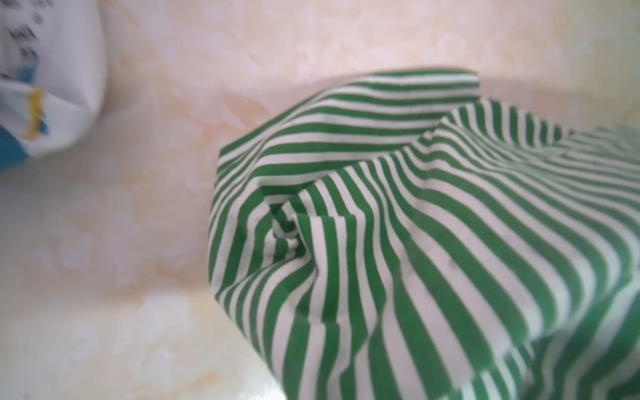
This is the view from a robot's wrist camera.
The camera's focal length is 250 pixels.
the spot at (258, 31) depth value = 155 mm
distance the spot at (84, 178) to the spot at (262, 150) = 91 mm
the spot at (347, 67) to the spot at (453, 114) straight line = 79 mm
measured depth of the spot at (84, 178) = 132 mm
